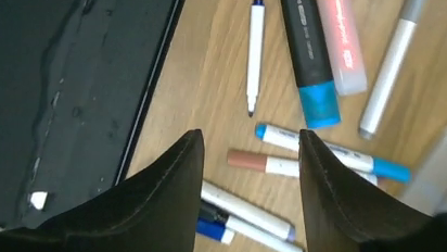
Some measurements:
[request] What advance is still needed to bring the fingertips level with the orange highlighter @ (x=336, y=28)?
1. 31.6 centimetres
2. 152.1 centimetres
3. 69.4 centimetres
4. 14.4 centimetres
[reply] 4. 14.4 centimetres
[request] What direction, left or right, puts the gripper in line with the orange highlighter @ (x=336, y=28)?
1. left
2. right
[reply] 2. right
